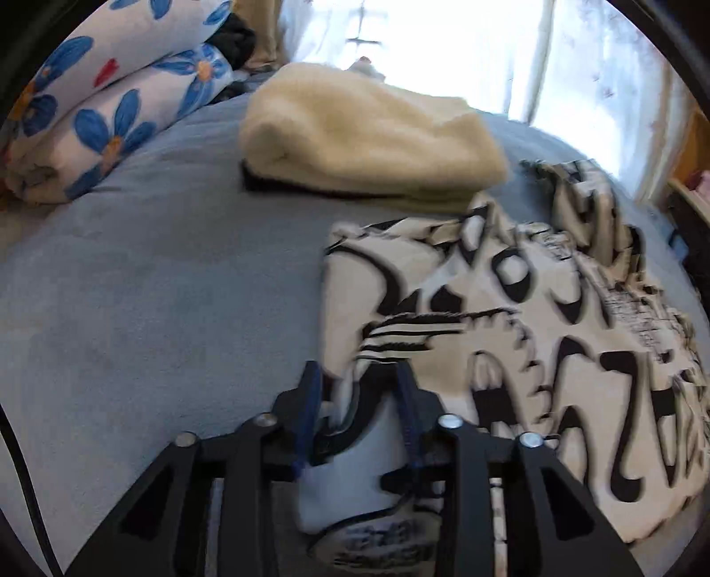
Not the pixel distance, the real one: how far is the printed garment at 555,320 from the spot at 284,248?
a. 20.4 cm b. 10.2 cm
a. 20.4 cm
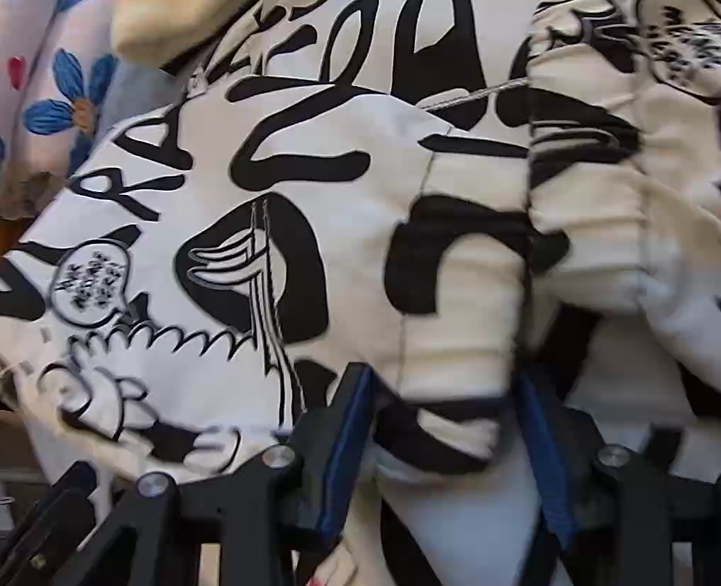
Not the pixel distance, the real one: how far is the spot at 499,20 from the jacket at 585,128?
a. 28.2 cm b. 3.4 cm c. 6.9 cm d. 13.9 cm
c. 6.9 cm
